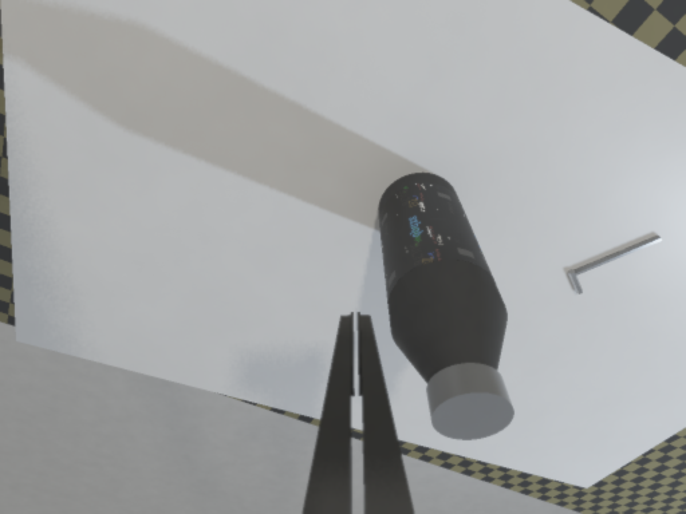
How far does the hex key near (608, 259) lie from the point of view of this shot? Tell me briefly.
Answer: Maybe 0.297 m.
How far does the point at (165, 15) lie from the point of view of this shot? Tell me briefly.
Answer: Maybe 0.215 m.
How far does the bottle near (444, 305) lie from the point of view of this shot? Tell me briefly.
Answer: Maybe 0.173 m.
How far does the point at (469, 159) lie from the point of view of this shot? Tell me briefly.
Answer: Maybe 0.259 m.
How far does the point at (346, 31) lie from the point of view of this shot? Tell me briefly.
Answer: Maybe 0.219 m.
